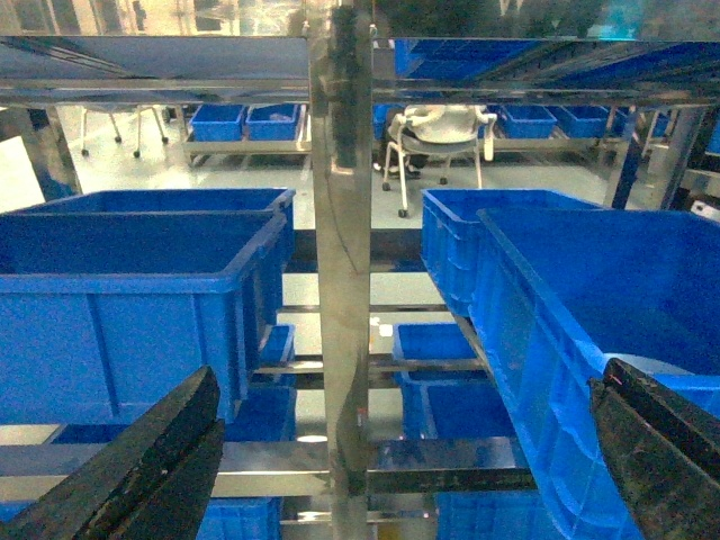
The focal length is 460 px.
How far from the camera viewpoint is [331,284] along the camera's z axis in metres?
0.329

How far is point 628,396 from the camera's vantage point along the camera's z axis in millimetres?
93

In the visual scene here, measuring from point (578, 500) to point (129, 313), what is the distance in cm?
42.4

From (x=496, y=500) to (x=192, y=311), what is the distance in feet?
1.805

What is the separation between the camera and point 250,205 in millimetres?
1031

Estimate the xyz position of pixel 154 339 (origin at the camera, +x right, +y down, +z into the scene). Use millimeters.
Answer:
(-213, 58, 448)

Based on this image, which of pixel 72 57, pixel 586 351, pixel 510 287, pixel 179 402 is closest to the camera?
pixel 179 402

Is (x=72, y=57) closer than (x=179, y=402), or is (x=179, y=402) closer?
(x=179, y=402)

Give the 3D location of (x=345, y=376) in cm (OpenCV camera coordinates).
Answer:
(-2.1, 7.9, 37.7)

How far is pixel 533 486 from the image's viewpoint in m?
0.462

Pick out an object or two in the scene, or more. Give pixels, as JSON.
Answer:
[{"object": "tray", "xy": [644, 362]}, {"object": "steel upright post", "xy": [341, 225]}]

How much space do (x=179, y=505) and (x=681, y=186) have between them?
1216 mm

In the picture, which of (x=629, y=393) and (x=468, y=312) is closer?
(x=629, y=393)

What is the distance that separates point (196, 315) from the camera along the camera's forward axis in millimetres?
436

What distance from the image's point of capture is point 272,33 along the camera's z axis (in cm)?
25.2

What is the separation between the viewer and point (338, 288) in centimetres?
33.0

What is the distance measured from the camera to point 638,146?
1.017 metres
